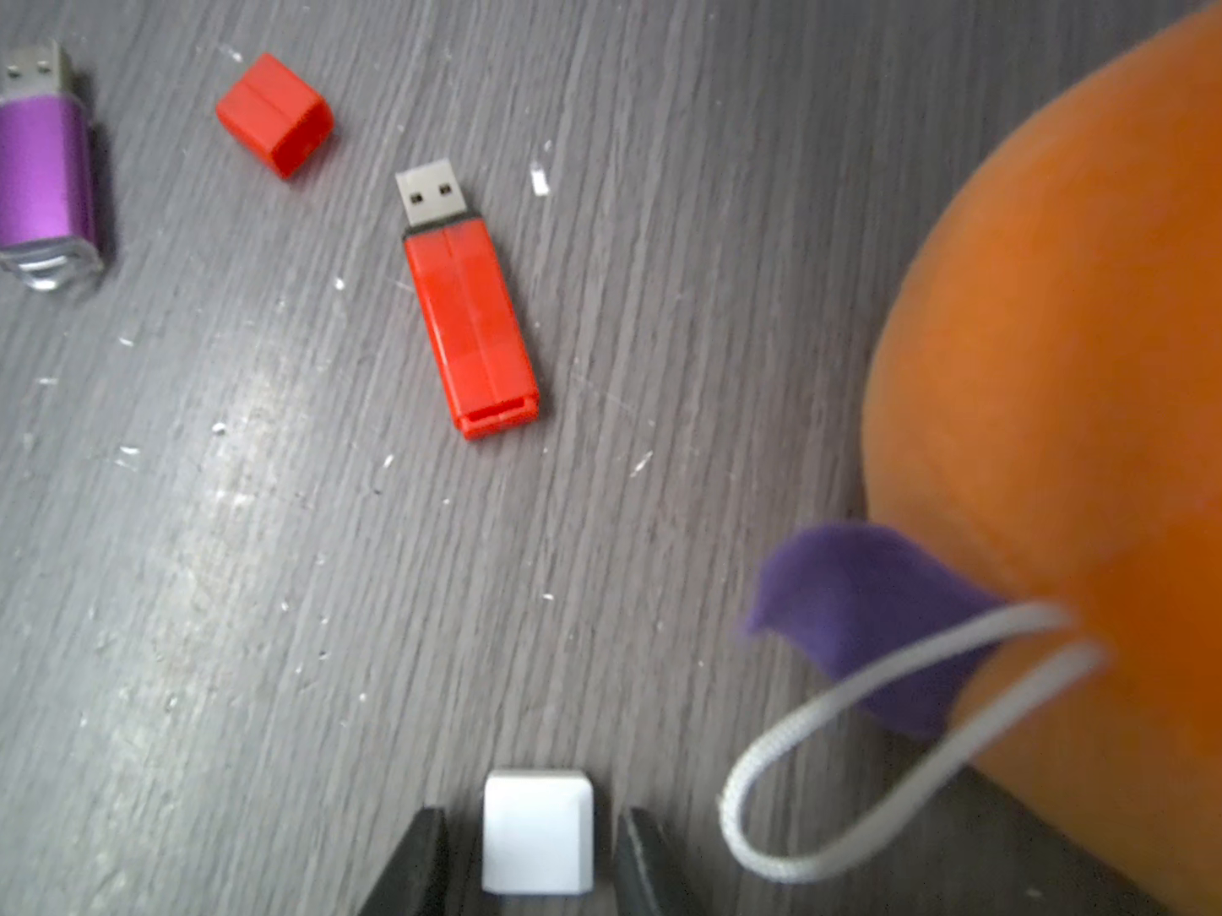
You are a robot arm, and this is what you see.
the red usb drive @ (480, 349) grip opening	0.017 m.
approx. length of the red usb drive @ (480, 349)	0.055 m.
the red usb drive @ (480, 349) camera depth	0.107 m.
